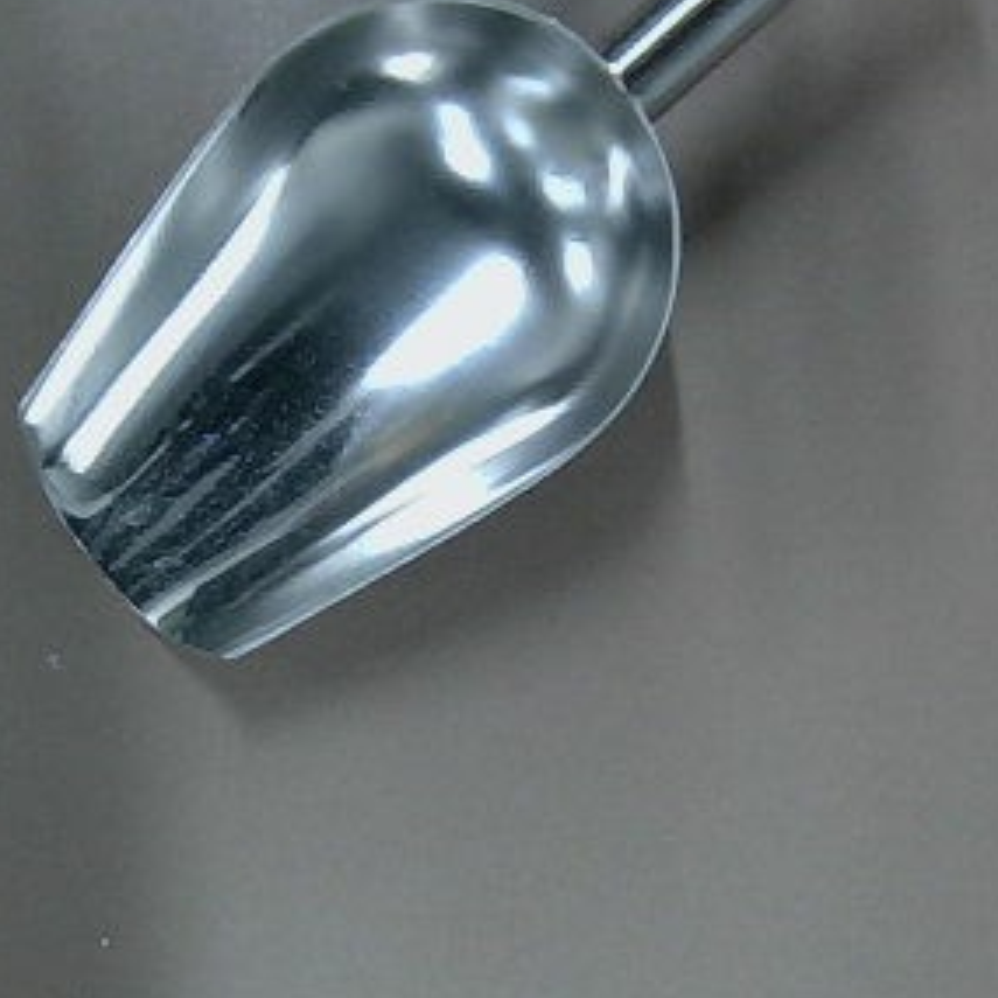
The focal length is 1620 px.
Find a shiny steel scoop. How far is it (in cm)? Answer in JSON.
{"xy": [358, 323], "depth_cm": 32.6}
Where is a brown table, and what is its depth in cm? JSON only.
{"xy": [915, 992], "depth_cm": 35.3}
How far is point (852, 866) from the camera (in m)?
0.353
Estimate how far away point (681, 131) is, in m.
0.352
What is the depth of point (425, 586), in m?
0.354
